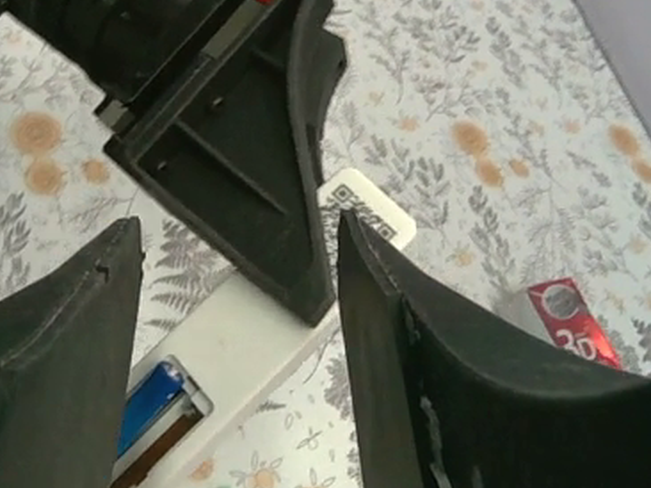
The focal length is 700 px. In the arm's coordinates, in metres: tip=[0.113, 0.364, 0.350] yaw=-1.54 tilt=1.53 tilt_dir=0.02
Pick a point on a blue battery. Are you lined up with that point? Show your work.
Blue battery: at (160, 387)
Where the gripper would land if lowered straight down: (155, 378)
Gap right in the picture ≈ 0.003 m
Gap up in the picture ≈ -0.002 m
Picture right, in the arm's axes = (cos(yaw), sin(yaw)) = (cos(-1.54), sin(-1.54)) = (0.031, -1.000)
Picture up, in the arm's axes = (-sin(yaw), cos(yaw)) = (1.000, 0.031)
Move = gap right * picture right + gap up * picture up = 0.003 * (0.031, -1.000) + (-0.002) * (1.000, 0.031) = (-0.002, -0.003) m
Goal = tip + move = (0.113, 0.364) + (-0.002, -0.003) = (0.111, 0.361) m
Length of the move = sqrt((-0.002)^2 + (-0.003)^2) = 0.004 m
Lined up (within 0.02 m)? 0.004 < 0.02, so yes
